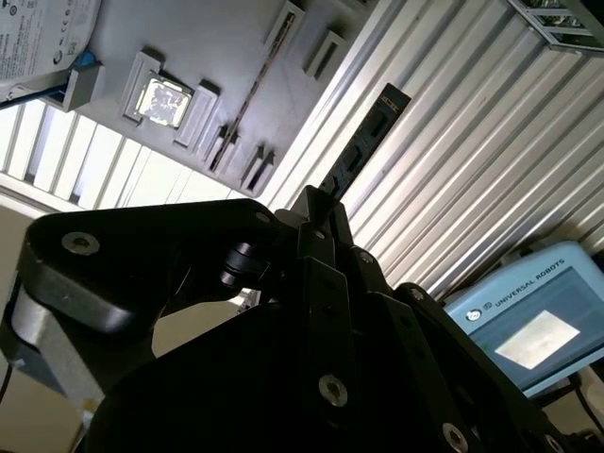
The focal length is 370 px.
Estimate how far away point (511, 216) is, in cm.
38.3
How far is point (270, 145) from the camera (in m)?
0.326
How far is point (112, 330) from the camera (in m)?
0.067
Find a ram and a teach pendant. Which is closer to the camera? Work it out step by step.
Ram: at (366, 137), depth ≈ 13.8 cm
Teach pendant: at (528, 326), depth ≈ 41.9 cm
Depths: 13.8 < 41.9
Closer: ram
